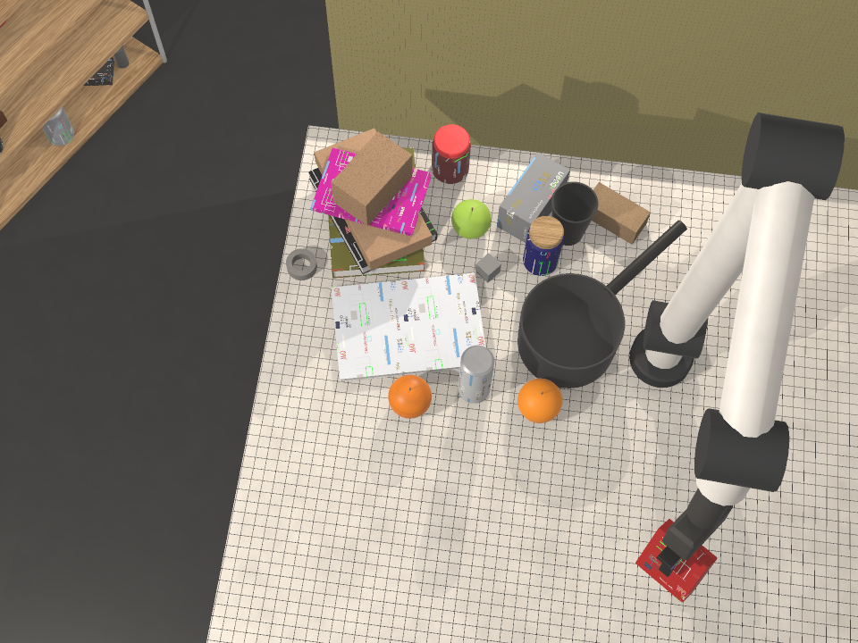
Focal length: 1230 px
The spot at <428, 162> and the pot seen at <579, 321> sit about 40 cm from each other.
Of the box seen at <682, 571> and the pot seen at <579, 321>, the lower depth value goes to the box.
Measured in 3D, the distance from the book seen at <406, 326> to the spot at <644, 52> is 74 cm.
